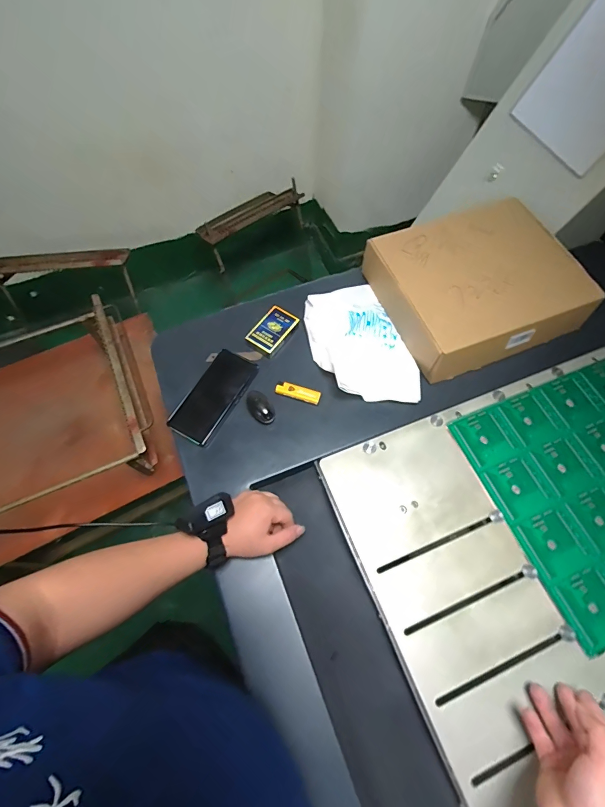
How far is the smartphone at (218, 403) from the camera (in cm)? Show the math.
Edges: (241, 356), (182, 437)
True size across the line of sight ≈ 16.7 cm
Apparent size = √((241 − 182)² + (437 − 356)²) = 100 px
Focal length ≈ 380 px
Distance = focal length × true size / apparent size = 380 × 16.7 / 100 = 63.5 cm
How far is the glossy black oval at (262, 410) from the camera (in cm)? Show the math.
Edges: (249, 391), (270, 424)
True size across the line of sight ≈ 6.3 cm
Apparent size = √((270 − 249)² + (424 − 391)²) = 39 px
Distance = focal length × true size / apparent size = 380 × 6.3 / 39 = 61.4 cm
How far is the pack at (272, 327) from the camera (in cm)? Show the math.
Edges: (288, 312), (256, 349)
True size across the line of sight ≈ 8.8 cm
Apparent size = √((288 − 256)² + (349 − 312)²) = 49 px
Distance = focal length × true size / apparent size = 380 × 8.8 / 49 = 68.2 cm
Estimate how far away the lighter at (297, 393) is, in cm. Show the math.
Edges: (275, 386), (320, 399)
True size across the line of sight ≈ 7.8 cm
Apparent size = √((320 − 275)² + (399 − 386)²) = 47 px
Distance = focal length × true size / apparent size = 380 × 7.8 / 47 = 63.1 cm
